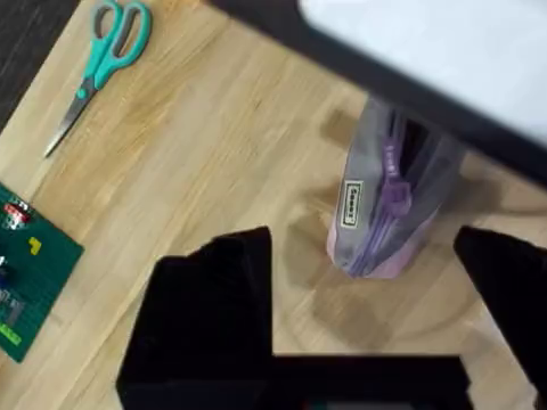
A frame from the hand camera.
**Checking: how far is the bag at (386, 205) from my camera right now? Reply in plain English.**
Approximately 292 mm.

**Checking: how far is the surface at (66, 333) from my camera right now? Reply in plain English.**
Approximately 470 mm.

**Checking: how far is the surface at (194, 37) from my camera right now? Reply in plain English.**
Approximately 447 mm.

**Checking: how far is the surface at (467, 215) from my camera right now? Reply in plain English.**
Approximately 368 mm.

